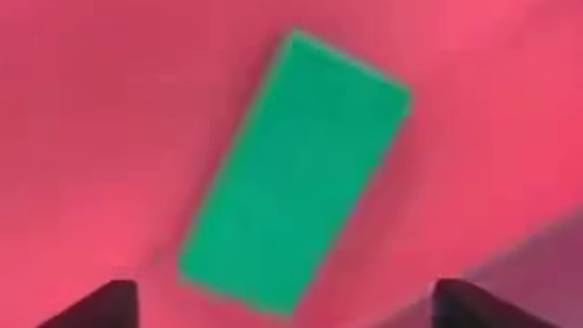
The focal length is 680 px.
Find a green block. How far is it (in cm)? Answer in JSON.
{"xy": [330, 108], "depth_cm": 15.0}
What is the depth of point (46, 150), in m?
0.167
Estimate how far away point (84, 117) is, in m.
0.164
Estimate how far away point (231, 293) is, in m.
0.167
